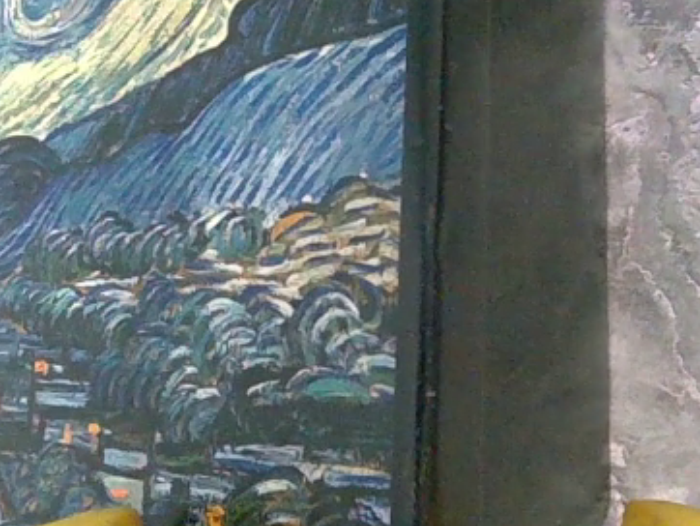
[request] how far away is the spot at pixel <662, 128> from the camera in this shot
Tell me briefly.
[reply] I'd estimate 0.154 m.
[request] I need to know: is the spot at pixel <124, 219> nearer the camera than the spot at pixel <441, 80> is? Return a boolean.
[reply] false
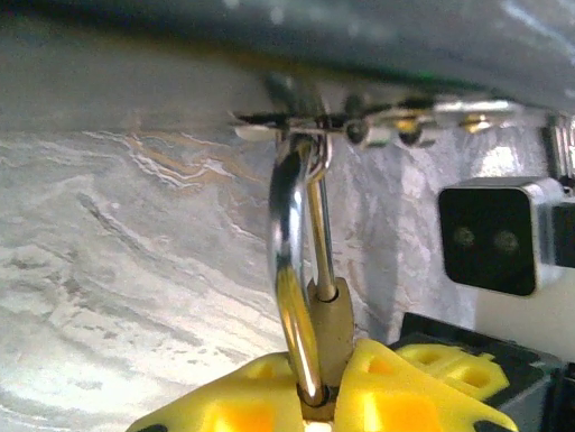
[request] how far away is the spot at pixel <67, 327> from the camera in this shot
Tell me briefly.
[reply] I'd estimate 0.105 m.
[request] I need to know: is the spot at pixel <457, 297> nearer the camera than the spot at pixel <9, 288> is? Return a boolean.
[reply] false
